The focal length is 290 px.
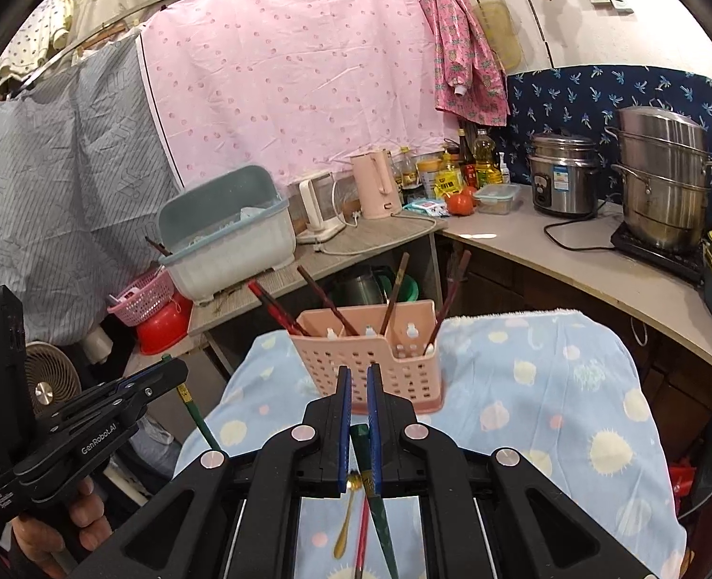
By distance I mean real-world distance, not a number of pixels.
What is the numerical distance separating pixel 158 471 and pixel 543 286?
1.364 meters

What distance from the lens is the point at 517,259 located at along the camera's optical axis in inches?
24.93

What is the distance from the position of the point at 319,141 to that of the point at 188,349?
2.746ft

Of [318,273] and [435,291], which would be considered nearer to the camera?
[318,273]

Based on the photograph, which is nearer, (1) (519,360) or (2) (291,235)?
(1) (519,360)

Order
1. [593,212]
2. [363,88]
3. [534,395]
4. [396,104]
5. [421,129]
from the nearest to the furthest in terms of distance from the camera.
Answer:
[534,395] < [593,212] < [363,88] < [396,104] < [421,129]

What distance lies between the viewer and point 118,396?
0.366ft

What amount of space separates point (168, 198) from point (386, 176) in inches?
29.73

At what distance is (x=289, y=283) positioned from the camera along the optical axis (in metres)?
0.751

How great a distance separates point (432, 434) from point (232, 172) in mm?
921

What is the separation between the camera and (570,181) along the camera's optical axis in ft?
2.194

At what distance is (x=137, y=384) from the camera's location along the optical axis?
13.9 cm

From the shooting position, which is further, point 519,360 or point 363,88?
point 363,88

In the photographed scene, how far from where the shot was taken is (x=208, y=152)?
0.849 m

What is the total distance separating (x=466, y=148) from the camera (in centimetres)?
107.7

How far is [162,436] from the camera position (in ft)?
2.587

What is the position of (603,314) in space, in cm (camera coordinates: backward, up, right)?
(-46.4, -4.6, 52.9)

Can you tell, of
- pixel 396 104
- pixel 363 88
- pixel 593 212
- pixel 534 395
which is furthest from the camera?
pixel 396 104

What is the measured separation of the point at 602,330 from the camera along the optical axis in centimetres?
35.3

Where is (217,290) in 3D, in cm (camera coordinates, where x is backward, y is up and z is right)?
(-79.4, 0.1, -40.3)

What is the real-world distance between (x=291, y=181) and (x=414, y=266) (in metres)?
0.540

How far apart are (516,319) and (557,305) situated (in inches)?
10.99

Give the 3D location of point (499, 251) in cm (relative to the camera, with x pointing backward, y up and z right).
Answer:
(-68.4, 9.9, 36.4)
